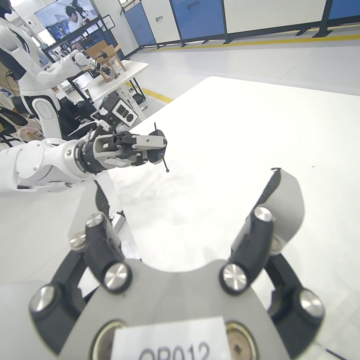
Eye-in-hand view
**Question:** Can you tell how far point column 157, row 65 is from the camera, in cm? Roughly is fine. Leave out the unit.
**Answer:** 326

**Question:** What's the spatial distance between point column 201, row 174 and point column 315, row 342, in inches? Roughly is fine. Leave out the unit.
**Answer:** 12

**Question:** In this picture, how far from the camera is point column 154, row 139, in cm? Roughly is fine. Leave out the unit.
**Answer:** 25

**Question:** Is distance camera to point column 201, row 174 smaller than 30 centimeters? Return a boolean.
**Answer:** False

